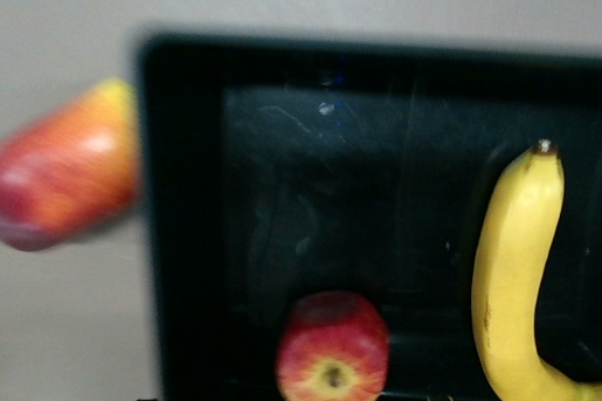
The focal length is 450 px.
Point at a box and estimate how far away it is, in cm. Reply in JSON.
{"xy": [315, 166], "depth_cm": 28.1}
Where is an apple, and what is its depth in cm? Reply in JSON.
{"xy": [333, 348], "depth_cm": 25.1}
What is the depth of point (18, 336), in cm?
32.9
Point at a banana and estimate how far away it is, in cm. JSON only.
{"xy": [520, 225], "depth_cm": 25.4}
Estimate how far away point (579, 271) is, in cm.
29.9
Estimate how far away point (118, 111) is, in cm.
23.1
